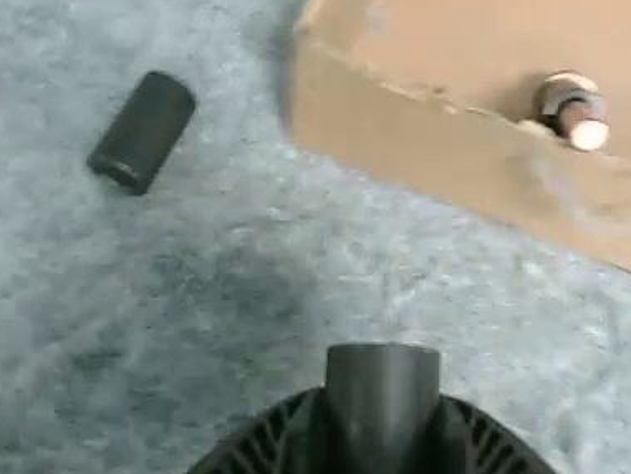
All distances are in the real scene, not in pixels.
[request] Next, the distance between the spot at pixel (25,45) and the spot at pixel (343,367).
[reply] 18 cm
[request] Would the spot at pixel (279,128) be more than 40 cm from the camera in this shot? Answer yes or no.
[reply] no
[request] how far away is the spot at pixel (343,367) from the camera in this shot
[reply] 12 cm
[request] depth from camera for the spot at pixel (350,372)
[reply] 12 cm
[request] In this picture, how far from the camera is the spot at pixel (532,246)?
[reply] 23 cm
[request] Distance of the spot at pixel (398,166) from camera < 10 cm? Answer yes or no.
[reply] no
